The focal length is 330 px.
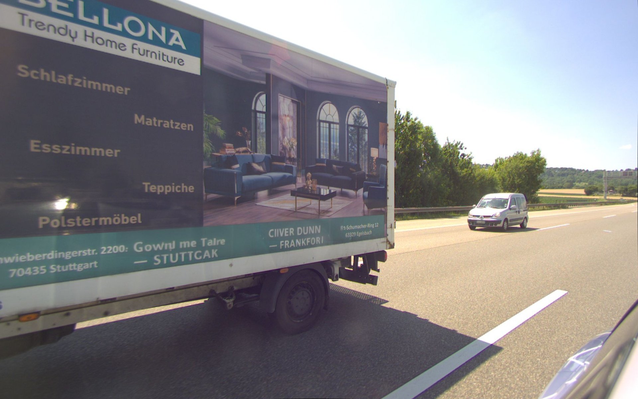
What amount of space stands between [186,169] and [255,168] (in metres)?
0.65

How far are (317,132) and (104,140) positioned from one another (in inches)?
79.7

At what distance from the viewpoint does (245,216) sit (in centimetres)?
302

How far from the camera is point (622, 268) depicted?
706 centimetres

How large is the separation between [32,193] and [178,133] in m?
1.01

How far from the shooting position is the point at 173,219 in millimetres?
2612

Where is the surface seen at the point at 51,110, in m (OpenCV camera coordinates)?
(-1.83, -0.57, 2.30)

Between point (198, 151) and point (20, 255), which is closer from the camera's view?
point (20, 255)

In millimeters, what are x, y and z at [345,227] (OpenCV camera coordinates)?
(367, 358, 3887)

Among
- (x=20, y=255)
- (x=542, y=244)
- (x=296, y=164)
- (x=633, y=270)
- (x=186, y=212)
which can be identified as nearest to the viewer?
(x=20, y=255)

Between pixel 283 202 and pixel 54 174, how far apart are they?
181 centimetres

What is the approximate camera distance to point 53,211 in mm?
2255

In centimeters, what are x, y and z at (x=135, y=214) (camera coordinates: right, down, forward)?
(-132, 13, 243)

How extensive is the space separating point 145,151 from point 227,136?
703 millimetres

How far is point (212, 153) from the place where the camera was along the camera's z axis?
9.29ft

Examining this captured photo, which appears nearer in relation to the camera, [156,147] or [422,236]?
[156,147]

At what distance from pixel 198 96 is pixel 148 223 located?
105 cm

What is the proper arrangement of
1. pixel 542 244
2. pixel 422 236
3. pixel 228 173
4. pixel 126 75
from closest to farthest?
pixel 126 75
pixel 228 173
pixel 542 244
pixel 422 236

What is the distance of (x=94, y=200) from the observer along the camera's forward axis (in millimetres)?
2266

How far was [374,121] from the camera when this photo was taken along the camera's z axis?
4.22m

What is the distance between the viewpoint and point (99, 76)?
2276 mm

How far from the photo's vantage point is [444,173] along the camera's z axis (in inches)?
1384
